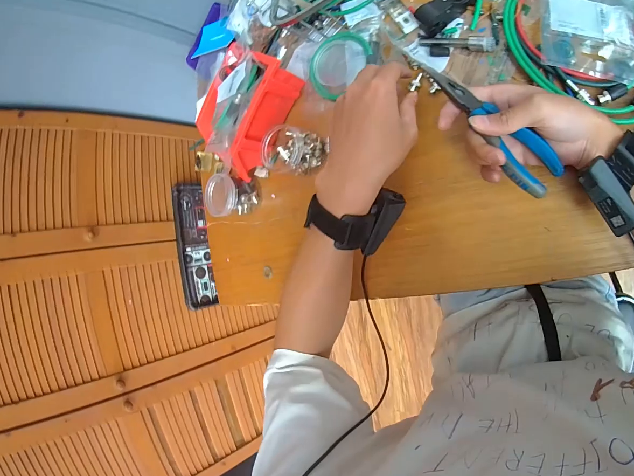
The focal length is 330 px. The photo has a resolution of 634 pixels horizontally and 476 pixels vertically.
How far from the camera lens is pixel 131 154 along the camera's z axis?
0.884 metres

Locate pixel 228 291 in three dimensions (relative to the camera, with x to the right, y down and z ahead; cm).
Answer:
(-16.3, 9.7, 59.0)

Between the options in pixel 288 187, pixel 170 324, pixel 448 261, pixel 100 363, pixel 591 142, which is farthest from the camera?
pixel 170 324

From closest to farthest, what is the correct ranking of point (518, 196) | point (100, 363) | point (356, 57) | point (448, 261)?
point (518, 196) → point (448, 261) → point (356, 57) → point (100, 363)

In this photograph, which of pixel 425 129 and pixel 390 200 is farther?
pixel 425 129

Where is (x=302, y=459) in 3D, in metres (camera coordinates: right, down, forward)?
(-0.019, 0.198, 0.252)

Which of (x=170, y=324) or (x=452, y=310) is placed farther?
(x=170, y=324)

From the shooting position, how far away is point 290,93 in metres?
0.446

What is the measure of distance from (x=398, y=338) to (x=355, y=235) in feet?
3.254

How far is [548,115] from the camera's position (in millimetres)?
200

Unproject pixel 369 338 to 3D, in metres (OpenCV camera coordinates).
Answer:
(0.202, 0.398, 1.269)

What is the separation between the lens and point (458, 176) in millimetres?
337

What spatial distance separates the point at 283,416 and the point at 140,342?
741mm

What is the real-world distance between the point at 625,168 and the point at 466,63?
0.688ft

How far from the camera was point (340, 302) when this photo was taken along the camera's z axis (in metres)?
0.353

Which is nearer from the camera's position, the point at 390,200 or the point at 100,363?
the point at 390,200

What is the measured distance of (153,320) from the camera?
88.6cm

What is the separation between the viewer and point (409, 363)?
46.37 inches

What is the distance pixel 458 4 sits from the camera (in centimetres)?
28.8

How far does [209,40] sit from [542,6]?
1.968 feet

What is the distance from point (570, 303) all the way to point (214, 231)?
1.984ft

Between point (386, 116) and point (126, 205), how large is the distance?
2.827 feet

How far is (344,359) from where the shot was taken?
1.361 metres
